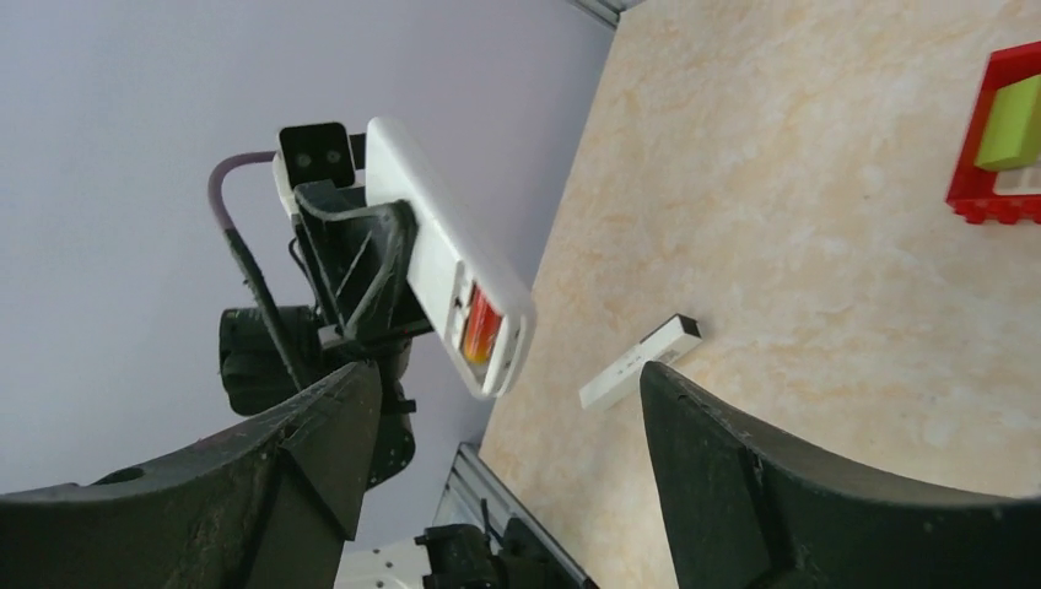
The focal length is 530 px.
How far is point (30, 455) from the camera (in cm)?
60.8
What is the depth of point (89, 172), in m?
0.594
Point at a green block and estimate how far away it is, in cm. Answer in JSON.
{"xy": [1009, 146], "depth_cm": 30.5}
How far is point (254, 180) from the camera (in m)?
0.669
